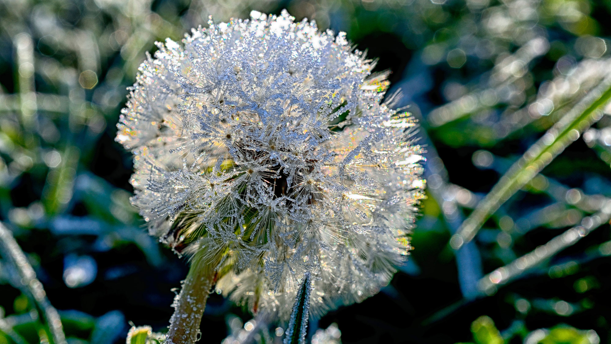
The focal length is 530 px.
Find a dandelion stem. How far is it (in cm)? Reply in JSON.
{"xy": [191, 303], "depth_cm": 7.0}
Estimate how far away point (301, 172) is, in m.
0.067
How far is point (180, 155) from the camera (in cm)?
7.0
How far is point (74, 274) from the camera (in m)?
0.093
